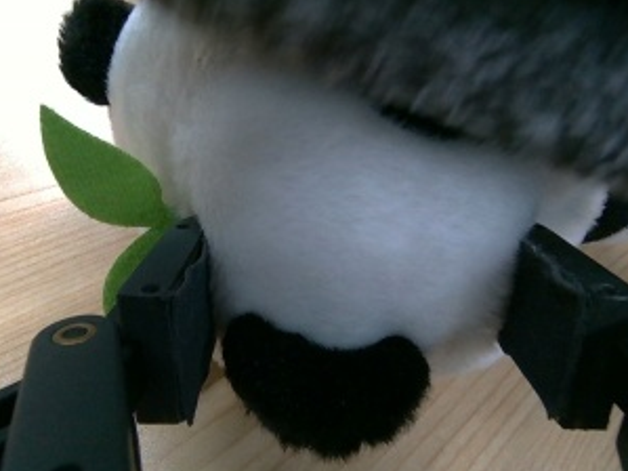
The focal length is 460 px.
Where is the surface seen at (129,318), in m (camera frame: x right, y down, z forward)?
(-0.028, 0.013, 0.069)

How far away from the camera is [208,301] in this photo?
3.35 inches

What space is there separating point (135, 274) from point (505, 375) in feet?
0.42

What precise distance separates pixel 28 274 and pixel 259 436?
0.284 feet

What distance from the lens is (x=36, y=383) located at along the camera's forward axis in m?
0.06

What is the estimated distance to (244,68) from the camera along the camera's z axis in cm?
8.5

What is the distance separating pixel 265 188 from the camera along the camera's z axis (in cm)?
8.7

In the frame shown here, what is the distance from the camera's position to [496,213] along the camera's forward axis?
8.9 cm

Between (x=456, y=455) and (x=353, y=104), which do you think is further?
(x=456, y=455)

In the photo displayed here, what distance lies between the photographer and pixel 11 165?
0.16 m

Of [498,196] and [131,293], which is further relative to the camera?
[498,196]

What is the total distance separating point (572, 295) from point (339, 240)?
0.128 ft

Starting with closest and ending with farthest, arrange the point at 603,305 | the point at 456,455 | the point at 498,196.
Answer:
the point at 603,305, the point at 498,196, the point at 456,455

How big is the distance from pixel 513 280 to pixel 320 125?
4.6 cm

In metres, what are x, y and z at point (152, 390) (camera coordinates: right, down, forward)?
(-0.026, 0.024, 0.071)

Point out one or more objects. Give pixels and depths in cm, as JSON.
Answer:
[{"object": "panda toy", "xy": [356, 230], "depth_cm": 8.5}, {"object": "green leaf", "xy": [97, 181], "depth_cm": 9.7}]

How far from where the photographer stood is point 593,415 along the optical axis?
0.07m

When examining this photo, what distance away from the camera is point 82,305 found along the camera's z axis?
0.14 meters
